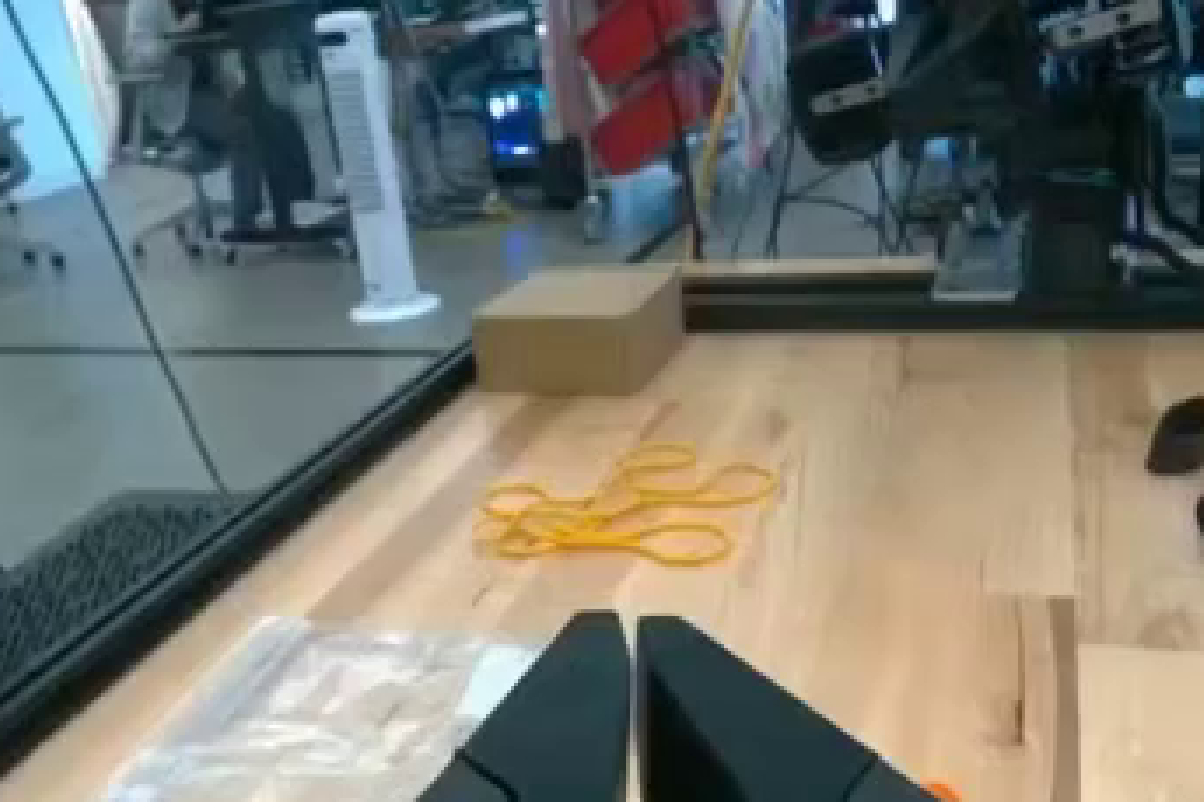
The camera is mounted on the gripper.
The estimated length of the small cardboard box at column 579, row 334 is 0.134 m.
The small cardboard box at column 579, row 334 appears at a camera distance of 0.683 m.
